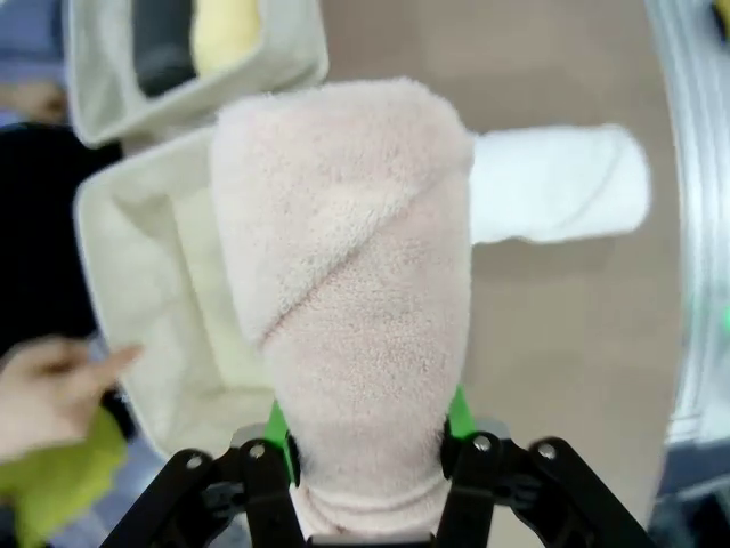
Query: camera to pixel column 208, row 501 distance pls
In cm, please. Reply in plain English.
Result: The photo places pixel column 208, row 501 at a depth of 8.9 cm.
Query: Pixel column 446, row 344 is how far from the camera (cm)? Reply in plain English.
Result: Seen from the camera, pixel column 446, row 344 lies at a depth of 10.5 cm.
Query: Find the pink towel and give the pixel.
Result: column 341, row 263
